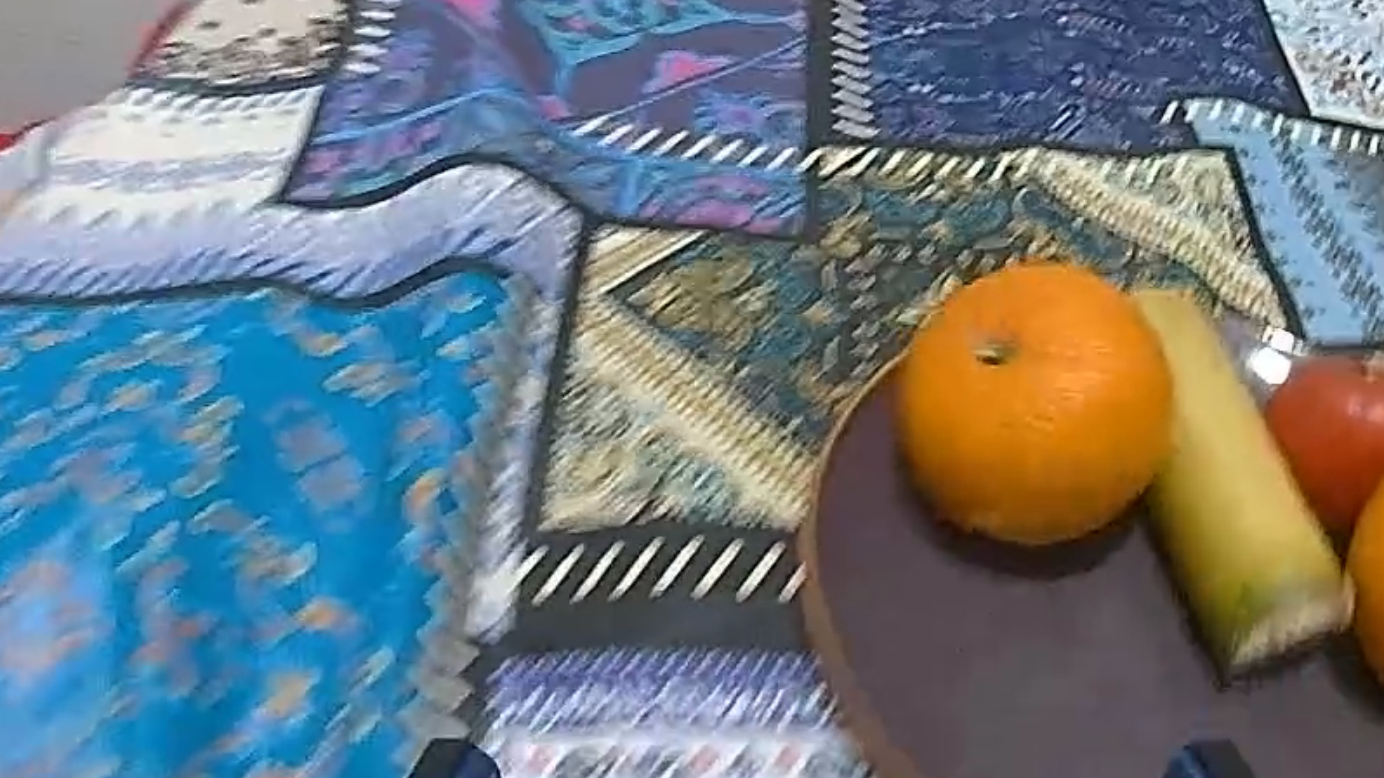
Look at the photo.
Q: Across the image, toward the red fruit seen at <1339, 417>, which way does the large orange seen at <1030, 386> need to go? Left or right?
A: right
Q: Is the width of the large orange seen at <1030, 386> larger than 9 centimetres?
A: No
